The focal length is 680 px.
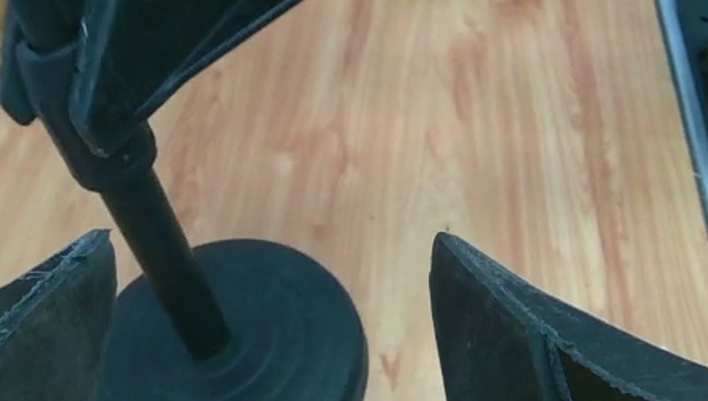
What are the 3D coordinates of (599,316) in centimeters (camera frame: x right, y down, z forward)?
(15.3, 7.2, 45.2)

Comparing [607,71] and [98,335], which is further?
[607,71]

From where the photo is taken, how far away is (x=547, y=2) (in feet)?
2.024

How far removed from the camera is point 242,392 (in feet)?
0.767

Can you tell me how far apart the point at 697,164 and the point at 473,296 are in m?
0.456

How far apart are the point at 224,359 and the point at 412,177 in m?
0.294

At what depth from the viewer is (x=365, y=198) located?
1.653ft

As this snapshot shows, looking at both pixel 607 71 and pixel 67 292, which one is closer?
pixel 67 292

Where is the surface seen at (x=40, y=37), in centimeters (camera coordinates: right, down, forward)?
(-7.4, -3.9, 15.2)

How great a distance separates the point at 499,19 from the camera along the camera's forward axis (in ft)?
1.990

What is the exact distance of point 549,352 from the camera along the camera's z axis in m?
0.090

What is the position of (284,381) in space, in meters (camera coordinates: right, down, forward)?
(-0.024, 0.062, 0.236)

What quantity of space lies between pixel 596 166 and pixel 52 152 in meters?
0.422

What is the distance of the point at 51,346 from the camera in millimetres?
102

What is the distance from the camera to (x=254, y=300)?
25.8 cm

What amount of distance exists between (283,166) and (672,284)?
276 millimetres

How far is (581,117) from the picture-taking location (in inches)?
21.34

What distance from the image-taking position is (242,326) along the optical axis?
0.821ft

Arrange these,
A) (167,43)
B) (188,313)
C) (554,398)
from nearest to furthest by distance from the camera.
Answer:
(554,398) → (167,43) → (188,313)

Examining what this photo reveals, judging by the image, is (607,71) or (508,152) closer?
(508,152)

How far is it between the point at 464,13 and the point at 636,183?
212 millimetres

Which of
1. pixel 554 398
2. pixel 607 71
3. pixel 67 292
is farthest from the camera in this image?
pixel 607 71

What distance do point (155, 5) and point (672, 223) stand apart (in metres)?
0.429
